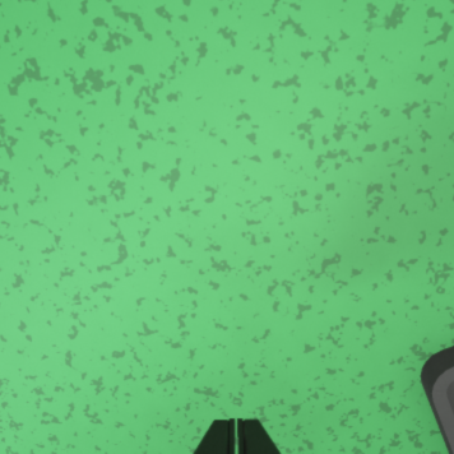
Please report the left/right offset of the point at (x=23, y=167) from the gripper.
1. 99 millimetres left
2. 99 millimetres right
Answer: 1.
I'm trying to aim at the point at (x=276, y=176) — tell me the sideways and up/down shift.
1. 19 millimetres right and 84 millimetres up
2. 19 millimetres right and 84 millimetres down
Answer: 1.
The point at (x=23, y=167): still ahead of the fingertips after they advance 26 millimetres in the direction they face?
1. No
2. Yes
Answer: 2.
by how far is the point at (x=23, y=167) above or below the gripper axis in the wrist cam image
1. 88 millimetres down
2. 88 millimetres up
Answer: 2.
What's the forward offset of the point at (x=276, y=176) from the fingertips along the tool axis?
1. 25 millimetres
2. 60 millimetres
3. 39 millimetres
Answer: 2.
